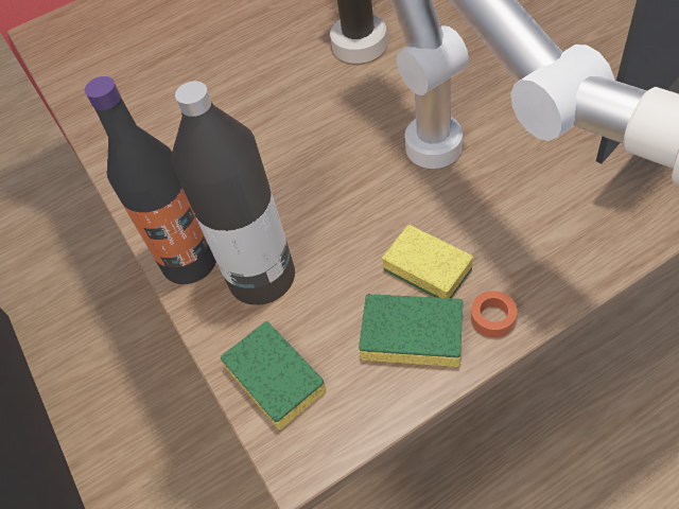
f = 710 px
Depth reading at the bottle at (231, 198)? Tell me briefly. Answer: 28.5 inches from the camera.
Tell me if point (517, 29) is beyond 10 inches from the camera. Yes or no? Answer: Yes
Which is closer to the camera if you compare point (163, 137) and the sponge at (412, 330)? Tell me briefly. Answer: the sponge at (412, 330)
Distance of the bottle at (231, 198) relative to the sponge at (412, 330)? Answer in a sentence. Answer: The distance is about 10.0 inches.
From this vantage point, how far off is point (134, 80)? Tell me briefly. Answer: 45.9 inches from the camera.
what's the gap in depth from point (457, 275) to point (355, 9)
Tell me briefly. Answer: About 8.4 inches further away.
